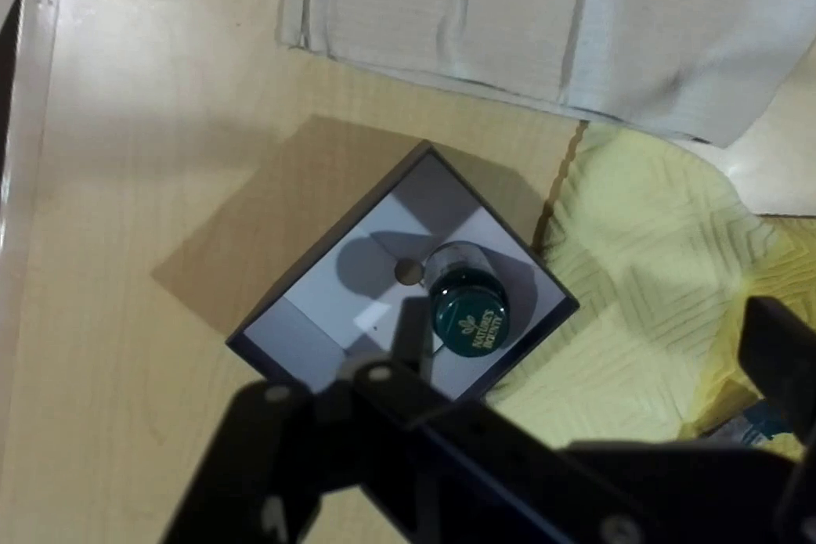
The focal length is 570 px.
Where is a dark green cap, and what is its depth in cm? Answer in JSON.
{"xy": [471, 311], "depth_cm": 31.7}
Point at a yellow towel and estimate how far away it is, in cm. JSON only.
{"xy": [662, 253], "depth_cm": 43.1}
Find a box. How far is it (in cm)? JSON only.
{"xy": [321, 319], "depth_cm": 41.1}
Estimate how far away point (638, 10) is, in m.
0.380
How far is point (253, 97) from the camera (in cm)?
37.6
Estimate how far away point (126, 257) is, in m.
0.389
